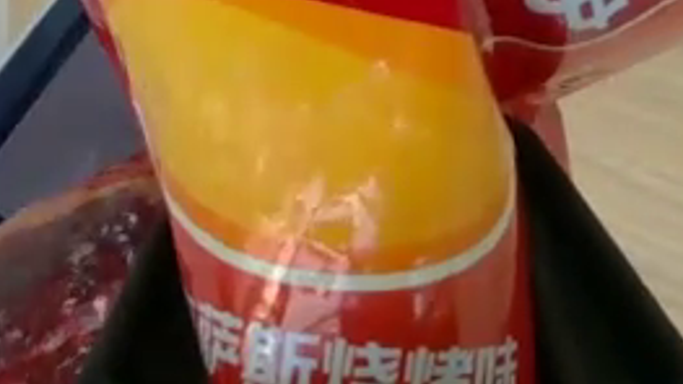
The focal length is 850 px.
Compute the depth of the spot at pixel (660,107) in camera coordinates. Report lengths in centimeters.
Roughly 29.7 cm.
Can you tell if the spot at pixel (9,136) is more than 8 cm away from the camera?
yes
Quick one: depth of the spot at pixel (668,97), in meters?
That's 0.299 m.
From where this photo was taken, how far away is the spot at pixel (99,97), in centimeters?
Roughly 18.4 cm.
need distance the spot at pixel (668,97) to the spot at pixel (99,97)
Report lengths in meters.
Approximately 0.204 m.
